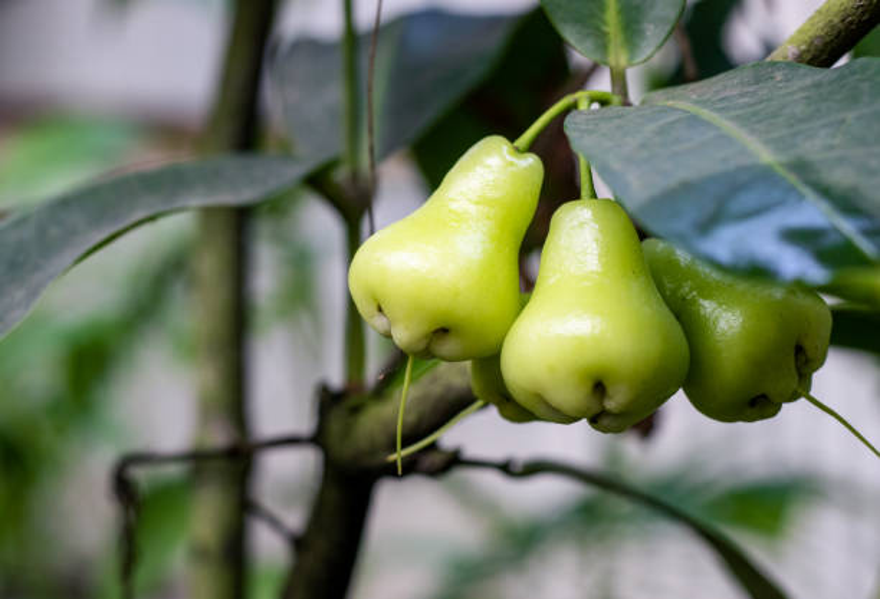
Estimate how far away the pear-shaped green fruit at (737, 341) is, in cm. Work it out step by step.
Endpoints: (643, 243), (809, 391)
Actual span ≈ 5.3 cm
Apparent span = √((809 - 643)² + (391 - 243)²) = 222 px
Focal length ≈ 3150 px
Depth = focal length × actual span / apparent span = 3150 × 5.3 / 222 = 75.2 cm
